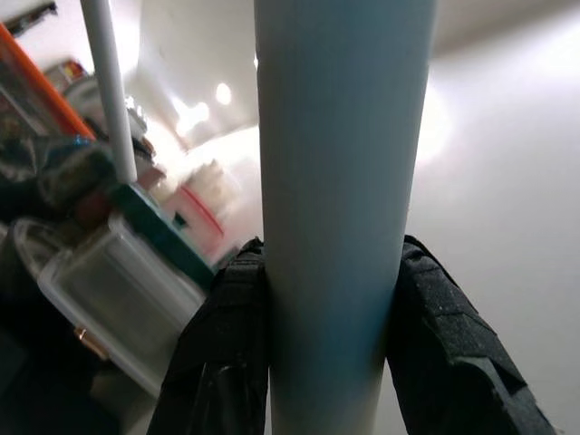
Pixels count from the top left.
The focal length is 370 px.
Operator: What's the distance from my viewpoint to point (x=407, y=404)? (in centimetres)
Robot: roughly 7.4 cm
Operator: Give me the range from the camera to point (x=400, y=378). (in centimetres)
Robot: roughly 7.6 cm
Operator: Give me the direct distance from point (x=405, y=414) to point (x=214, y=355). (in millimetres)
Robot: roughly 43 mm
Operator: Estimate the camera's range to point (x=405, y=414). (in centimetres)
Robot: roughly 7.5 cm
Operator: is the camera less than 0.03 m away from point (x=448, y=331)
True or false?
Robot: false
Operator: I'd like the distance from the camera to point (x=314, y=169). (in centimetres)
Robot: roughly 6.1 cm
